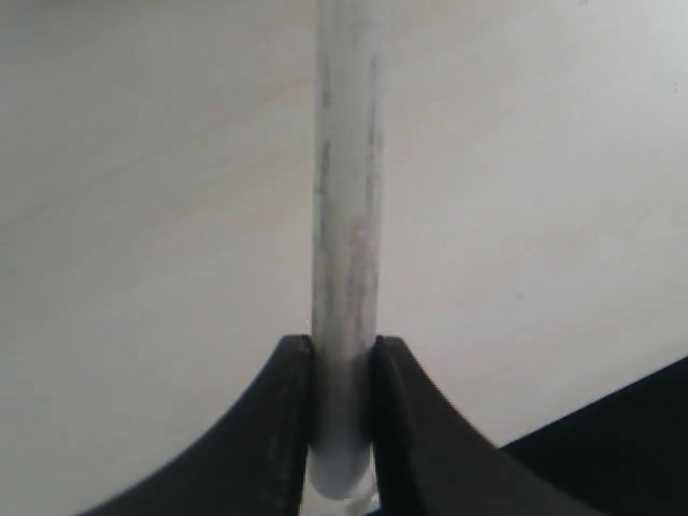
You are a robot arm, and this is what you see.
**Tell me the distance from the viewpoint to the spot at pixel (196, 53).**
approx. 222mm

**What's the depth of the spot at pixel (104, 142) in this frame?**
approx. 220mm

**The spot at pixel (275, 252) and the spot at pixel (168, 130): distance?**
approx. 69mm

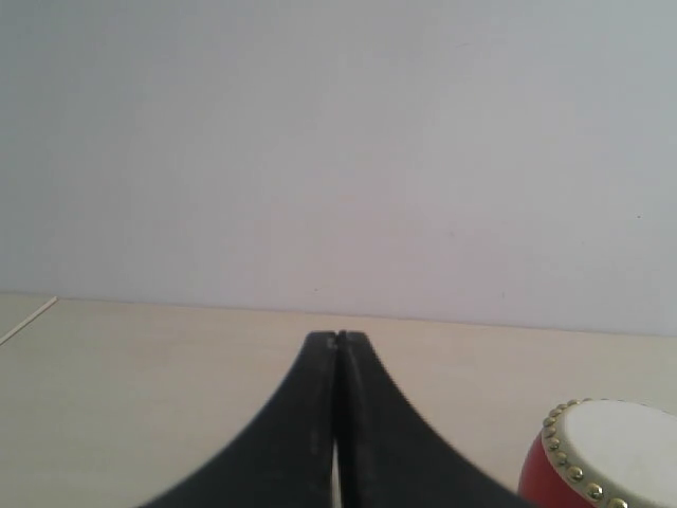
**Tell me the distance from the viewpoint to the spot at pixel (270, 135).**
approx. 620mm

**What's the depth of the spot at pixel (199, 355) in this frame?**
approx. 587mm

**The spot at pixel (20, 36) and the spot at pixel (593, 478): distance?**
approx. 678mm

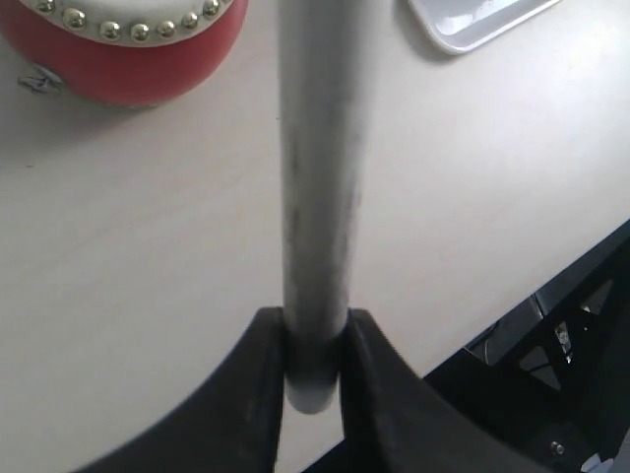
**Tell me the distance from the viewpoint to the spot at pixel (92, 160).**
approx. 303mm

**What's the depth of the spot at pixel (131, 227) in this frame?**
approx. 306mm

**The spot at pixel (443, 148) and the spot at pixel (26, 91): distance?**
approx. 297mm

